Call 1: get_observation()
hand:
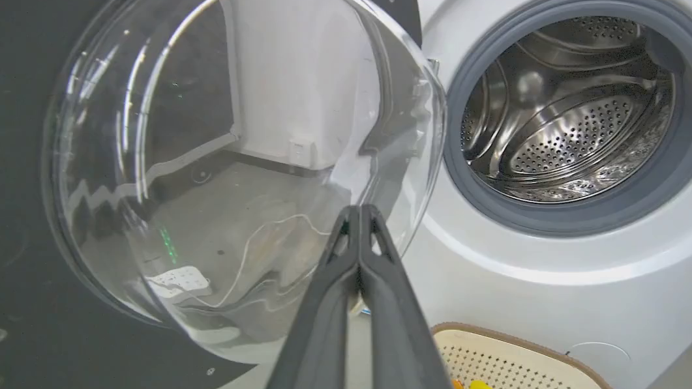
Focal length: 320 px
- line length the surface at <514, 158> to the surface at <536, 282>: 37.6 cm
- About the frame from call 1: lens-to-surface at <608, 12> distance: 33.2 cm
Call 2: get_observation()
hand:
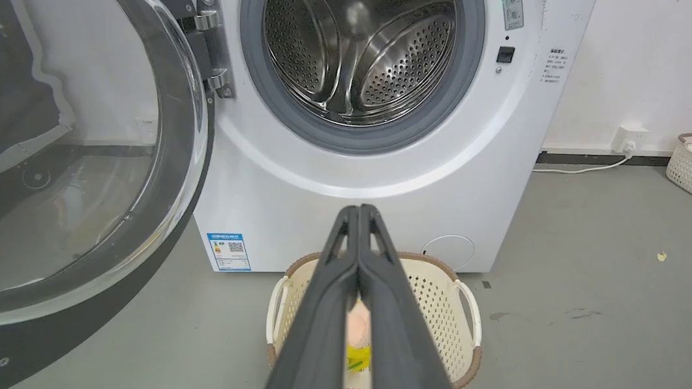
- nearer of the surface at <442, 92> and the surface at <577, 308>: The surface at <442, 92>
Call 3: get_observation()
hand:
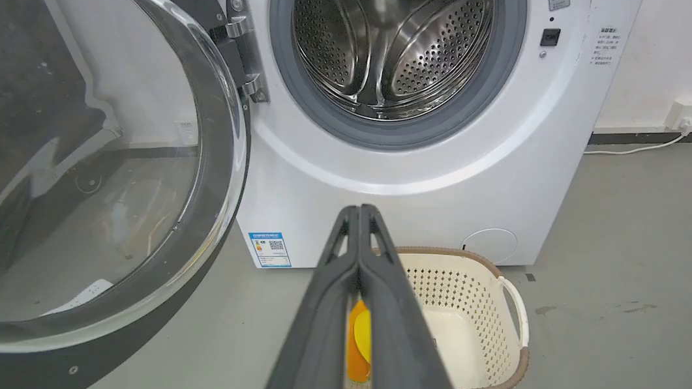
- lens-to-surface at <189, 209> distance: 37.7 cm
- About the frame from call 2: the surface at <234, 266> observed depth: 68.8 cm
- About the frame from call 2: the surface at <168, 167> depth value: 37.0 cm
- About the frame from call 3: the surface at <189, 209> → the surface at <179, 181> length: 3.2 cm
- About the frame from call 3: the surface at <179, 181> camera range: 36.9 cm
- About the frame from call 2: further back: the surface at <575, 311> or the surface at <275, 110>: The surface at <575, 311>
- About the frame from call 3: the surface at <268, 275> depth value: 74.8 cm
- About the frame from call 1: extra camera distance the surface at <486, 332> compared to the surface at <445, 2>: 13.4 cm
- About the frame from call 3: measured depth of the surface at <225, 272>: 77.1 cm
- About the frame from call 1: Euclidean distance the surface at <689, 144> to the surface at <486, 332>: 38.6 cm
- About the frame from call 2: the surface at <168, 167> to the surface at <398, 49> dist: 59.5 cm
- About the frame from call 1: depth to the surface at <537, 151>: 73.7 cm
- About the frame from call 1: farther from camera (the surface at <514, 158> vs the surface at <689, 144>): The surface at <514, 158>
